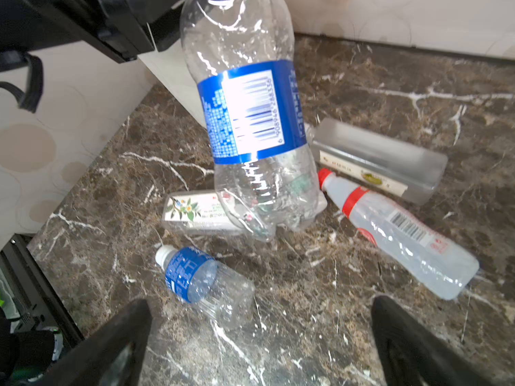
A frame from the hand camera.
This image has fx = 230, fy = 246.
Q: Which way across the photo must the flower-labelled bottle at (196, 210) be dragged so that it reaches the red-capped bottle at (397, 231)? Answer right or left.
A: right
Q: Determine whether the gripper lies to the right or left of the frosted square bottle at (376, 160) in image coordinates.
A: left
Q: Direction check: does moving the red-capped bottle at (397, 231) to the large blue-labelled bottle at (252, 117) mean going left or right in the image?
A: left
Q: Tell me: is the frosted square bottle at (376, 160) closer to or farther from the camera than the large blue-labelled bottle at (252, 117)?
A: farther
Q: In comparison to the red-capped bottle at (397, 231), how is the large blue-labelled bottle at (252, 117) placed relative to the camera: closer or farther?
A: closer
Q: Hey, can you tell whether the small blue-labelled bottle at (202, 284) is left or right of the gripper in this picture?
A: left
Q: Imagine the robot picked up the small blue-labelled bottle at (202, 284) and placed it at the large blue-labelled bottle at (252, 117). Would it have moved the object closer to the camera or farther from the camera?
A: closer
